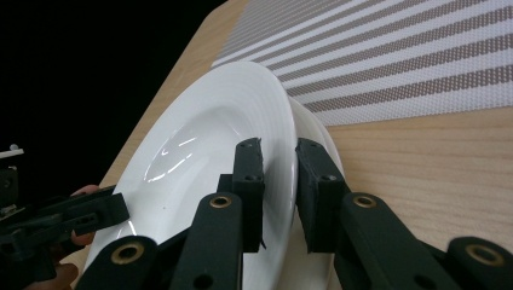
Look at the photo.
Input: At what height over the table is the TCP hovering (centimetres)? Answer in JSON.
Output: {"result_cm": 6.2}
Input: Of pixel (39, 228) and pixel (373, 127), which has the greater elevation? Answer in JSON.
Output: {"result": "pixel (39, 228)"}
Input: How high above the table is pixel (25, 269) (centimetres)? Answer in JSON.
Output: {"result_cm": 8.2}
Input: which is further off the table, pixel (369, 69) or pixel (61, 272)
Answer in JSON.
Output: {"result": "pixel (61, 272)"}
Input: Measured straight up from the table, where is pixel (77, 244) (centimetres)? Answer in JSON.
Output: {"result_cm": 5.6}
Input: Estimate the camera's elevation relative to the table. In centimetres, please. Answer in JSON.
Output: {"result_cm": 13.7}
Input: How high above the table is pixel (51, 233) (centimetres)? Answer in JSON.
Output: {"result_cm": 8.3}
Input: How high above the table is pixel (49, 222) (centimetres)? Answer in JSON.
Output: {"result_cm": 8.7}
